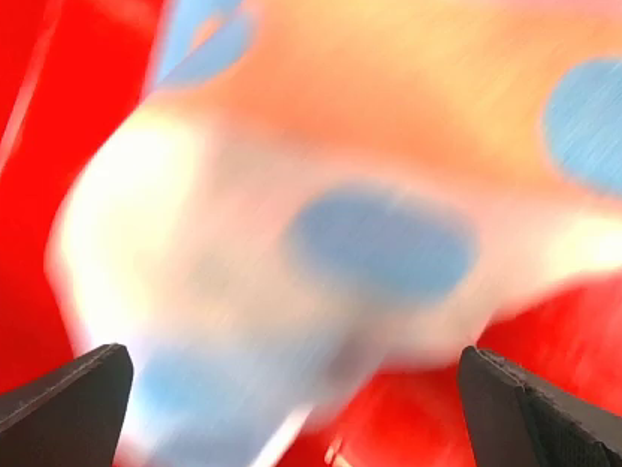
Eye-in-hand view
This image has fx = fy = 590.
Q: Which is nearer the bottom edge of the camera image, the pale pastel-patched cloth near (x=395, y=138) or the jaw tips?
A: The jaw tips
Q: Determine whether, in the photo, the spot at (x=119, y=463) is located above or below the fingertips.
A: Below
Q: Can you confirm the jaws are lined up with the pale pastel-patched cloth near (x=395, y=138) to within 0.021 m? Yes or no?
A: No
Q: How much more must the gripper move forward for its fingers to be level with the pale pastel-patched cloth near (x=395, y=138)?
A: 0.054 m
